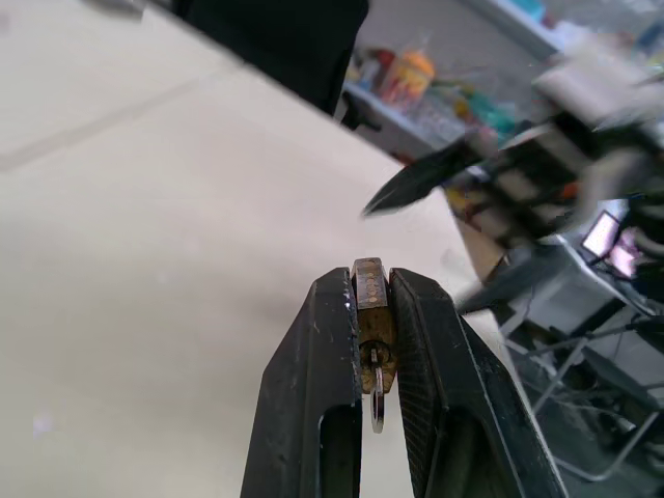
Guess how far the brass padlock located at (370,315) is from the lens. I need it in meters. The camera is 0.088 m from the brass padlock located at (370,315).
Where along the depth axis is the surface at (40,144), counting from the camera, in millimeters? 236 mm or so.
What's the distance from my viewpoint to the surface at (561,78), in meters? It's 0.184 m away.
